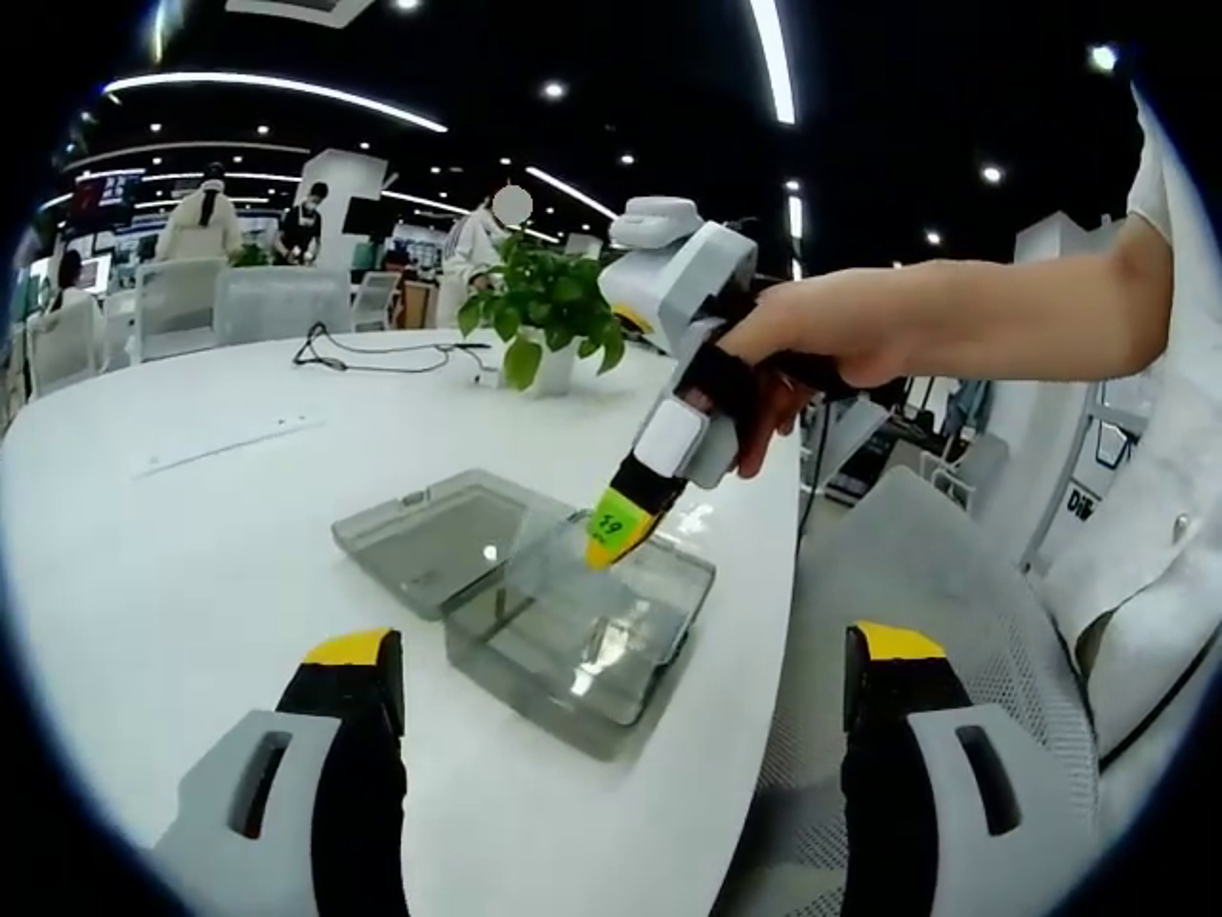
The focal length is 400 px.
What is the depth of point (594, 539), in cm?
19.3
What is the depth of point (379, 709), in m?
0.062
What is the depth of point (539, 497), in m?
0.335
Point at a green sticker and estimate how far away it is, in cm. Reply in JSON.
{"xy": [617, 520], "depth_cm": 18.6}
